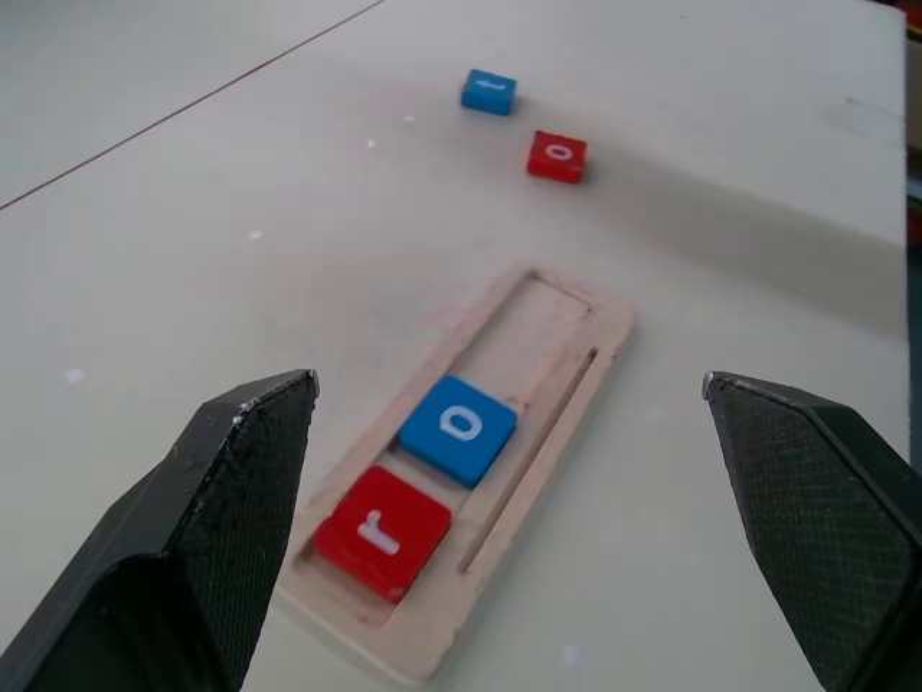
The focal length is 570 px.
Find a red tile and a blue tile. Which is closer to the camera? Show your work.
Red tile: pixel (385, 526), depth ≈ 16.9 cm
Blue tile: pixel (458, 428), depth ≈ 19.4 cm
Compare the depths: 16.9 < 19.4
Answer: red tile
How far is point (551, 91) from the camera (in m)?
0.37
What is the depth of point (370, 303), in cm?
23.6
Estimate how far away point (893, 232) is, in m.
0.32
